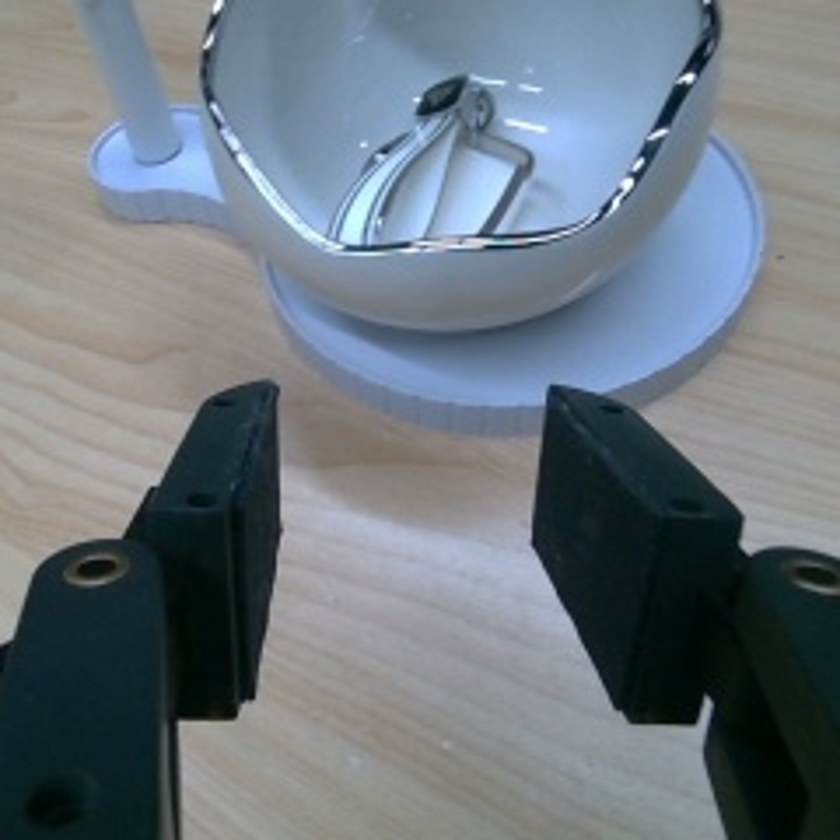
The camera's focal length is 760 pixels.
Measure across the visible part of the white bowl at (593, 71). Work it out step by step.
Real size ≈ 11.8 cm
Opposite edges: (215, 166), (694, 166)
Size in the image = 694 − 215 = 479 px
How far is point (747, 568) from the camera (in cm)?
7.2
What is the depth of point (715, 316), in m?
0.227
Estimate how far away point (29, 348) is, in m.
0.277
